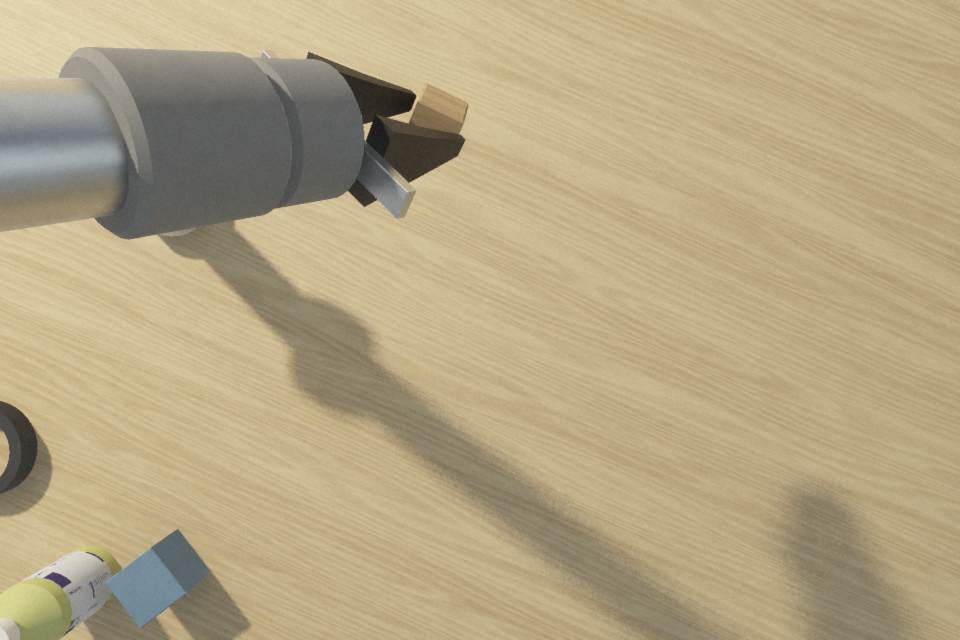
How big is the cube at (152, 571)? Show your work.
True size: about 5.5 cm
Opposite edges: (140, 555), (175, 600)
Size in pixels = sqrt((175 - 140)^2 + (600 - 555)^2) = 57 px
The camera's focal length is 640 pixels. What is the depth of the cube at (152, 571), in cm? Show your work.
Distance from the camera = focal length * true size / size in pixels = 640 * 5.5 / 57 = 61.8 cm
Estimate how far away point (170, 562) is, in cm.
62.6
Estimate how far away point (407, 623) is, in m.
0.672
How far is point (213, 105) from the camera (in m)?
0.220
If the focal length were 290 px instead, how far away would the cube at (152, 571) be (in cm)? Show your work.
Distance from the camera = focal length * true size / size in pixels = 290 * 5.5 / 57 = 28.0 cm
